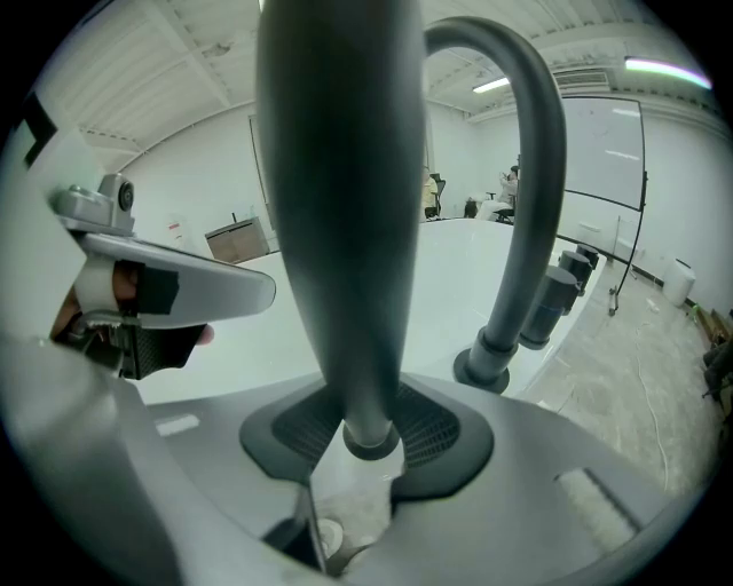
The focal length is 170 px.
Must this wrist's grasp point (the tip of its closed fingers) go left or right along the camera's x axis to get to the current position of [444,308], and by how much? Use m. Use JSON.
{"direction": "right", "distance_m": 0.397}

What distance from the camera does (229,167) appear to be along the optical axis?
1.932 metres

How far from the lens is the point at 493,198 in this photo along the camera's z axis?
2625 millimetres

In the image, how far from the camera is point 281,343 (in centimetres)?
50.9

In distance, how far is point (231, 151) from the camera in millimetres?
1835

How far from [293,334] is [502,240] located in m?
0.965

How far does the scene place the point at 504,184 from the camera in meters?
2.210

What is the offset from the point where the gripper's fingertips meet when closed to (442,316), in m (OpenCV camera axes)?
(0.374, 0.088, 0.721)

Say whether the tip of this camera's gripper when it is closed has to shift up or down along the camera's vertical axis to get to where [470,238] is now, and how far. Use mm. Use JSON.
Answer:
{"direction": "up", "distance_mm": 322}

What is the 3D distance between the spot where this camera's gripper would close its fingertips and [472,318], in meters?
0.848

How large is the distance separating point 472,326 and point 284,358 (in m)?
0.799

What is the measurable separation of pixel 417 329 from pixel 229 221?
125.33 inches

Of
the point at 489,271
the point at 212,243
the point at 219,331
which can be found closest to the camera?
the point at 219,331

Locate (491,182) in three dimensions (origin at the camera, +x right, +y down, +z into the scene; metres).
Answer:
(2.673, -2.330, 2.959)

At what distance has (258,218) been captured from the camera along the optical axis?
2.299m

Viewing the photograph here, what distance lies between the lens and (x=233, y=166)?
194.5cm

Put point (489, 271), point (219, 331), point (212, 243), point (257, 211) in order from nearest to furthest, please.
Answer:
point (219, 331)
point (489, 271)
point (212, 243)
point (257, 211)

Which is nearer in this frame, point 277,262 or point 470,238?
point 277,262

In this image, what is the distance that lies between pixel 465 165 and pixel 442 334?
4097 millimetres

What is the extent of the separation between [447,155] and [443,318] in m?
3.762

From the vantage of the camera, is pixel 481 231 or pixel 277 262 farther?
pixel 481 231

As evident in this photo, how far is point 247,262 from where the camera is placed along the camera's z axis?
59.4 cm

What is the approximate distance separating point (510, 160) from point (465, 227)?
3.525 meters

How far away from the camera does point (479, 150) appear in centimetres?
289.4

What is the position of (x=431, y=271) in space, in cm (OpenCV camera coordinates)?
(30.2, -8.3, 82.0)

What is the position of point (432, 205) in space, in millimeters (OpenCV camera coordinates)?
(1006, -1344, 2537)

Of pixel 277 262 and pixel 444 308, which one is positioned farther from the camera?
pixel 444 308
